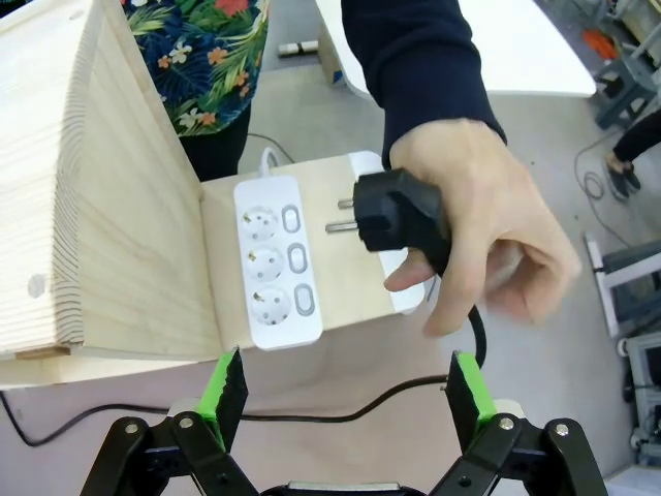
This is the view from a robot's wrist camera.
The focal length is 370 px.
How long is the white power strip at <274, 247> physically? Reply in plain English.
0.174 metres, roughly.
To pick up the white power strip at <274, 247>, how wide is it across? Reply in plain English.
Around 0.071 metres across.
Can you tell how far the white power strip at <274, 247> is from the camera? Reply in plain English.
That's 0.365 metres.
